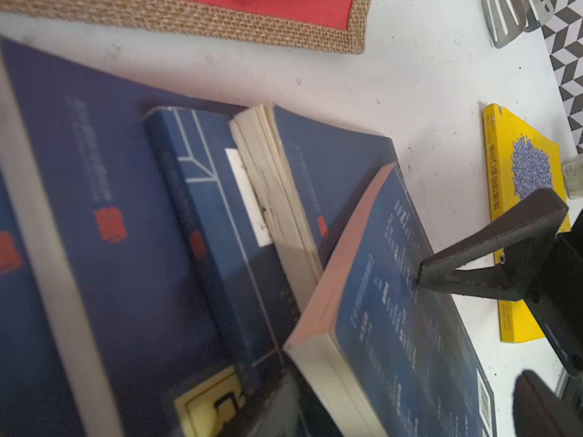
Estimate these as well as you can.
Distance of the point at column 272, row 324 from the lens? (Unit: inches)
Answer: approx. 4.4 inches
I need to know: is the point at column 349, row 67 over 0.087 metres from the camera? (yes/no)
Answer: yes
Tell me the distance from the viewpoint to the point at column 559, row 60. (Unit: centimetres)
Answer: approx. 47.4 centimetres
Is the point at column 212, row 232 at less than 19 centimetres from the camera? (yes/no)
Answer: yes
